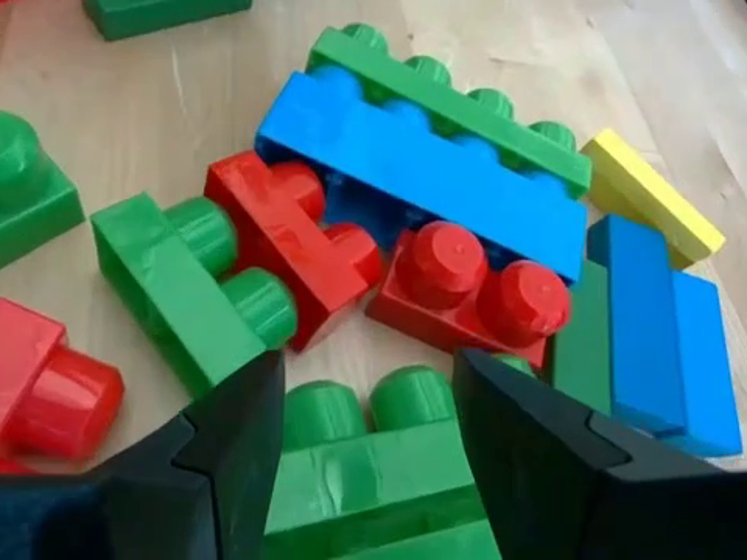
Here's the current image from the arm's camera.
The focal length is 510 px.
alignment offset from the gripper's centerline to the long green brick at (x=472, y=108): right by 5.2 centimeters; up by 5.1 centimeters
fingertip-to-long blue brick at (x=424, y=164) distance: 10.5 centimeters
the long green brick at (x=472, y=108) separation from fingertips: 14.5 centimeters
